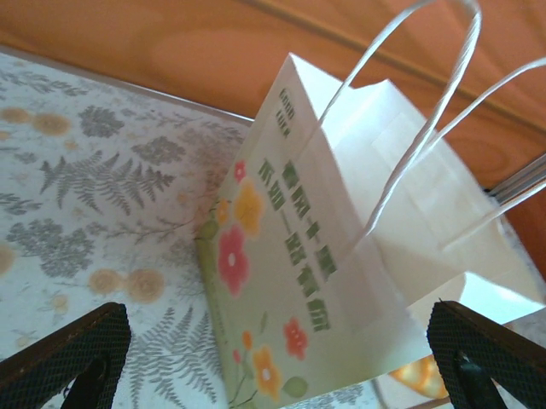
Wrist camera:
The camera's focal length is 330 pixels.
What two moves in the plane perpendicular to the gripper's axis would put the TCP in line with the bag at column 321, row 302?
Right: 2.7 cm, then down: 7.3 cm.
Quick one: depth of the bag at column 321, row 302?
~20.5 cm.
